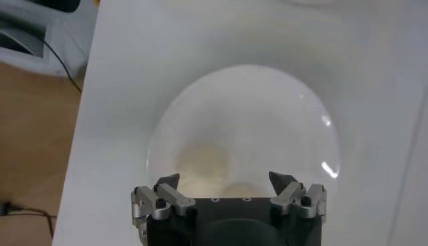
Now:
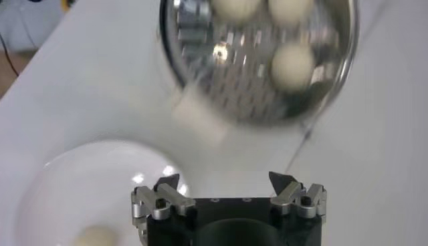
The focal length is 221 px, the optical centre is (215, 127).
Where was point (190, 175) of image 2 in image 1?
[318, 95]
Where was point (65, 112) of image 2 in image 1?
[154, 60]
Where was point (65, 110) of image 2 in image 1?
[153, 57]
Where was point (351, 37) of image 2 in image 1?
out of view
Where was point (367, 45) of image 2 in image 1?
out of view
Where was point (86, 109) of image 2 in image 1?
[175, 49]
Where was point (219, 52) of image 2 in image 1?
out of view
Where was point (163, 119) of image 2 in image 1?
[264, 33]
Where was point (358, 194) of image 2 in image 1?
out of view
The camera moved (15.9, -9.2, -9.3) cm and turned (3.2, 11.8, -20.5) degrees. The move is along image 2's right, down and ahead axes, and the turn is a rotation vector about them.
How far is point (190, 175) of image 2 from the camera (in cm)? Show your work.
In image 1: (318, 95)
Lens distortion: small
Without the rotation = (318, 95) rotated by (-3.2, -11.8, 20.5) degrees = (270, 137)
Disparity in x = 270 − 190 = 80 px
Pixels from centre = 270 − 215 = 55 px
Depth = (focal length × move right − pixels from centre × move ahead) ÷ disparity = (221 × 15.9 − 55 × (-9.3)) ÷ 80 = (3513.9 − (-511.5)) ÷ 80 = 4025.4 ÷ 80 = 50.3 cm
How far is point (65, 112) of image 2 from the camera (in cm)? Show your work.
In image 1: (154, 60)
Lens distortion: small
Without the rotation = (154, 60) rotated by (-3.2, -11.8, 20.5) degrees = (132, 43)
Disparity in y = 43 − 112 = -69 px
Pixels from centre = 43 − 127 = -84 px
Depth = (focal length × move down − pixels from centre × move ahead) ÷ disparity = (221 × (-9.2) − (-84) × (-9.3)) ÷ (-69) = (-2033.2 − 781.2) ÷ (-69) = -2814.4 ÷ (-69) = 40.8 cm
